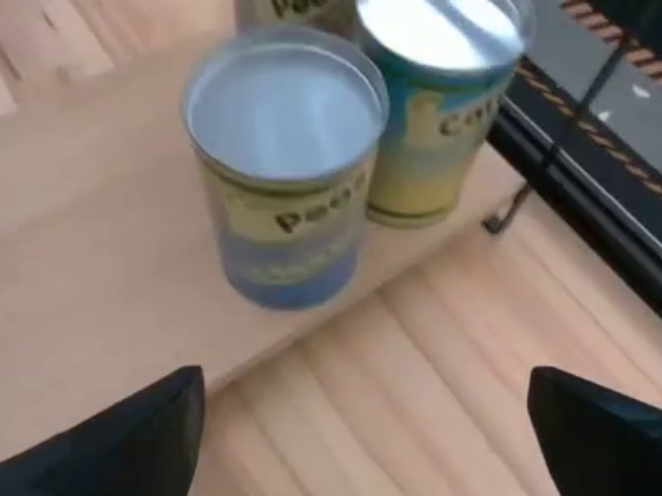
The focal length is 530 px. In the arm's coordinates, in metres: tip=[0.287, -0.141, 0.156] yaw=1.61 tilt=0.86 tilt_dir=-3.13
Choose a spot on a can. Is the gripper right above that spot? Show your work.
Can: at (284, 102)
Where the gripper would land: (335, 495)
Error right in the image ≈ -0.023 m
Error up in the image ≈ 0.106 m
Image right, in the arm's axes = (cos(yaw), sin(yaw)) = (cos(1.61), sin(1.61)) = (-0.039, 0.999)
Image up, in the arm's axes = (-sin(yaw), cos(yaw)) = (-0.999, -0.039)
Move = error right · image right + error up · image up = -0.023 · (-0.039, 0.999) + 0.106 · (-0.999, -0.039) = (-0.105, -0.027) m
New position = tip + move = (0.287, -0.141) + (-0.105, -0.027) = (0.182, -0.168) m
Length of the move = √((-0.105)² + (-0.027)²) = 0.108 m
Lined up (within 0.02 m)? 0.108 ≥ 0.02, so no
